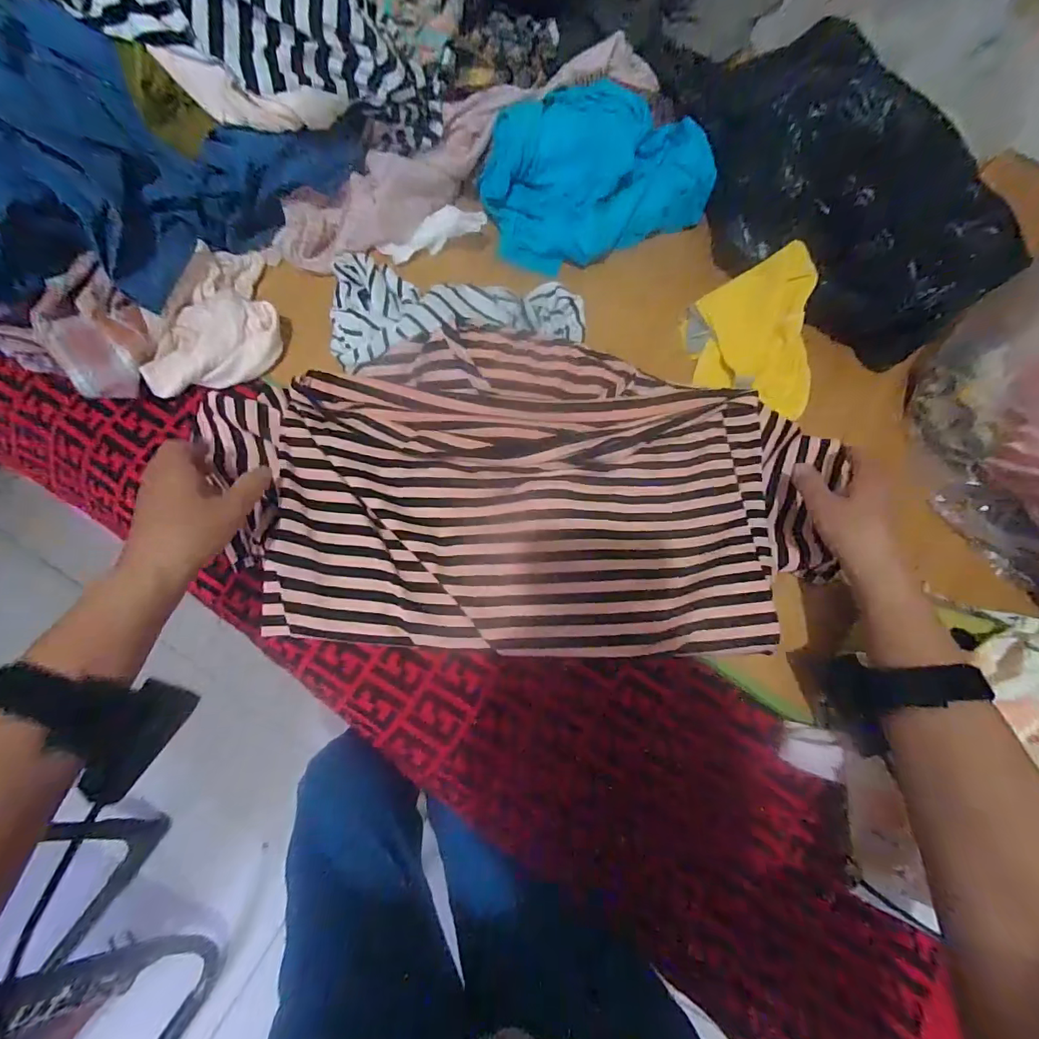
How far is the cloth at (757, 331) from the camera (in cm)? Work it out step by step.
Endpoints: (793, 241), (793, 421)
Actual size: about 19.2 cm
Apparent size = 421 - 241 = 180 px
Focal length: about 460 px
Distance from the camera = focal length * actual size / apparent size = 460 * 19.2 / 180 = 49.1 cm
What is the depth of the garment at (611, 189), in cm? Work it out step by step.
Endpoints: (483, 210), (702, 129)
Actual size: about 26.7 cm
Apparent size = sqrt((702 - 483)^2 + (210 - 129)^2) = 233 px
Distance from the camera = focal length * actual size / apparent size = 460 * 26.7 / 233 = 52.7 cm
